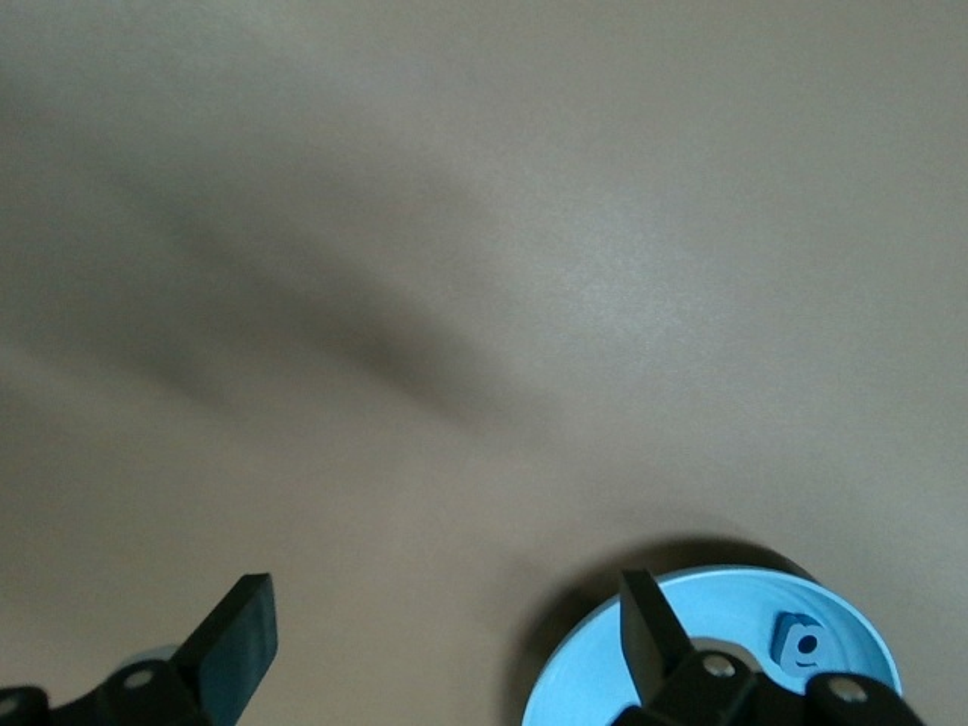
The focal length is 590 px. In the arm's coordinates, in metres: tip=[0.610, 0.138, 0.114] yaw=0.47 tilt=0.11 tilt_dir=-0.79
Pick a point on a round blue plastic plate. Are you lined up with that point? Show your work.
Round blue plastic plate: at (802, 631)
Spot straight below the gripper: (453, 438)
Gap right in the image ≈ 0.176 m
Gap up in the image ≈ -0.106 m
Image right, in the arm's axes = (cos(yaw), sin(yaw)) = (cos(0.47), sin(0.47)) = (0.892, 0.453)
Image up, in the arm's axes = (-sin(yaw), cos(yaw)) = (-0.453, 0.892)
Move = gap right × image right + gap up × image up = 0.176 × (0.892, 0.453) + (-0.106) × (-0.453, 0.892) = (0.205, -0.015) m
Goal = tip + move = (0.610, 0.138) + (0.205, -0.015) = (0.815, 0.123) m
Length of the move = √(0.205² + (-0.015)²) = 0.206 m
Lined up (within 0.02 m)? 0.206 ≥ 0.02, so no
